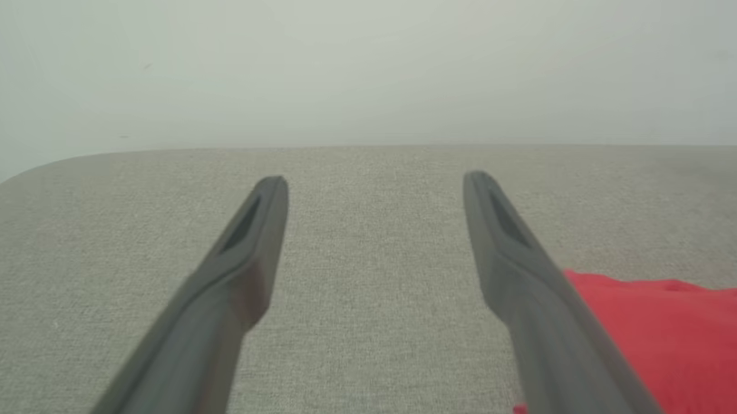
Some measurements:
* **closest between the garment at (735,377) and point (516,182):** garment at (735,377)
* **depth offset point (530,107) relative to point (325,375) (millimetres):** 399
* **foreground pick, point (693,255) vs point (255,246):** point (255,246)
* **line length point (538,374) to the garment at (735,377) (millimetres):** 209
* **viewer distance to point (704,328) (millimetres):** 221
* **point (538,374) distance to camera (millimetres):** 68
